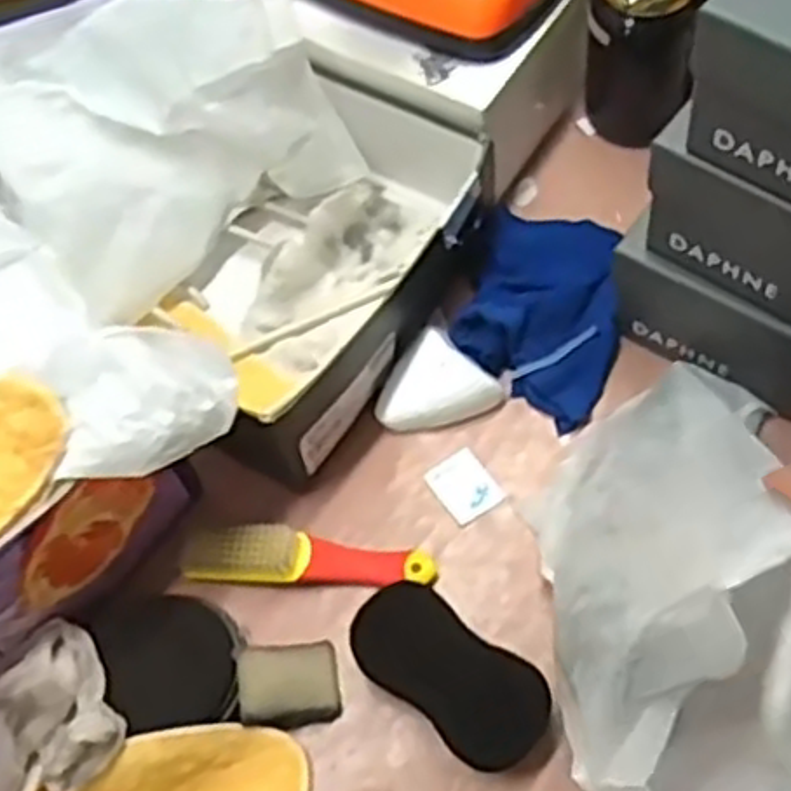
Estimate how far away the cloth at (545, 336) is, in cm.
75.6
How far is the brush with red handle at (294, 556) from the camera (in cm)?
67.7
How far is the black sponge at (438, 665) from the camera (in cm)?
64.0
